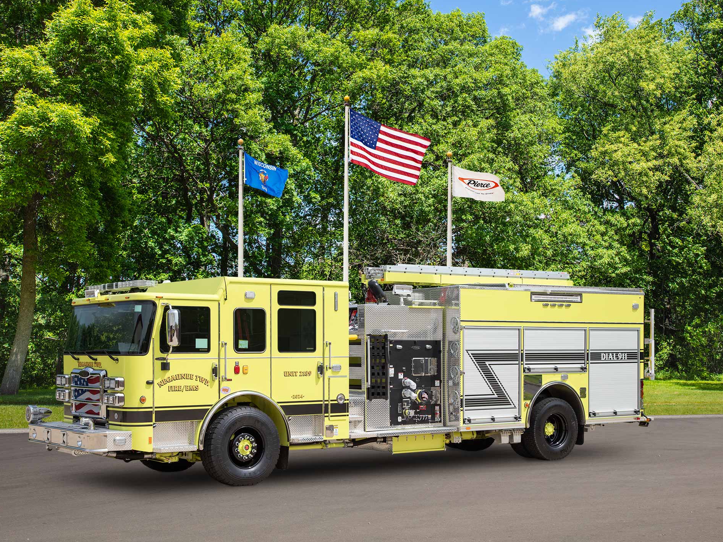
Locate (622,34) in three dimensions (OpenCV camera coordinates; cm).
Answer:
(1403, -1272, 4421)

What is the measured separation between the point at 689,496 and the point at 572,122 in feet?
131

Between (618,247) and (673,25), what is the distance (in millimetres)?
18152

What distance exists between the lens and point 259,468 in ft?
37.4

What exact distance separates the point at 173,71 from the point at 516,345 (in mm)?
18560

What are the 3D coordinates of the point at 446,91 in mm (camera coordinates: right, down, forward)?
(3798, -8020, 36550)

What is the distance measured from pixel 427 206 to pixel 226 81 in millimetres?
9524

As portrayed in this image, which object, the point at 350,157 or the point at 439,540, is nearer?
the point at 439,540

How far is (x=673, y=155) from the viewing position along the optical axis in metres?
42.7

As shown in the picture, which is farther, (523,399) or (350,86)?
(350,86)

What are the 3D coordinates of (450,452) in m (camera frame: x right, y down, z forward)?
(1.68, 3.43, 15.59)

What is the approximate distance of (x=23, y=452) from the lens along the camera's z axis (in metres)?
14.9

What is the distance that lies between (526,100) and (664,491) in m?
32.9

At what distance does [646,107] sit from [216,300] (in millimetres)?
39476

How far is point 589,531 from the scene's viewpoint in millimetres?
8839

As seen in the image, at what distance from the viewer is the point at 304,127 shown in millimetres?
37281

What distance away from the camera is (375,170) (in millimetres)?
20853

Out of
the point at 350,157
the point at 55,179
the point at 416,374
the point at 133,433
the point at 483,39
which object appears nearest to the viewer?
the point at 133,433

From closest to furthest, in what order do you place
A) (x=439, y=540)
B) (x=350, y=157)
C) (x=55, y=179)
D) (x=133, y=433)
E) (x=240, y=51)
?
(x=439, y=540) < (x=133, y=433) < (x=350, y=157) < (x=55, y=179) < (x=240, y=51)

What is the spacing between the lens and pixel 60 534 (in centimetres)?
845

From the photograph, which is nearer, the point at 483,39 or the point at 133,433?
the point at 133,433

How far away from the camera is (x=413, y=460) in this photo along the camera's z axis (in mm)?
14616

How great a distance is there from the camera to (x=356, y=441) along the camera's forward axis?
41.6ft
